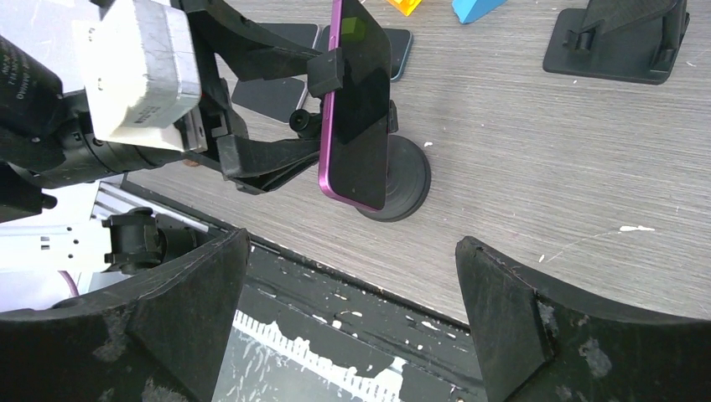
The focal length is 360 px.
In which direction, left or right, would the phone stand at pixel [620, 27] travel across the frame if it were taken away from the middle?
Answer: right
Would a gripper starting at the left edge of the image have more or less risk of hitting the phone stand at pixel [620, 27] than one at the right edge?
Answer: less
